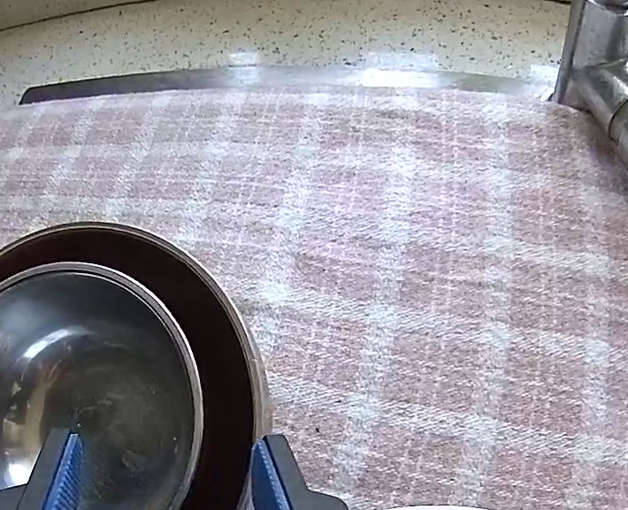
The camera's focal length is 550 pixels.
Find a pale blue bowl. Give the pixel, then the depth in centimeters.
I don't see the pale blue bowl anywhere in the frame.
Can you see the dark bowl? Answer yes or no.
yes
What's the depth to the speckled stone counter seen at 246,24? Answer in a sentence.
The z-distance from the camera to the speckled stone counter seen at 246,24 is 38.1 cm.
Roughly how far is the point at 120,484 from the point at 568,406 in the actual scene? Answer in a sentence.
Measured in 3D, the distance from the point at 120,484 to the point at 568,406 is 18.0 cm.
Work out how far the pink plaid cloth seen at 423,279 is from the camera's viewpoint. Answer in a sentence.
In camera coordinates, the pink plaid cloth seen at 423,279 has a depth of 23.5 cm.
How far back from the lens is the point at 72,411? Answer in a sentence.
The distance from the camera to the point at 72,411 comes out to 19.1 cm.
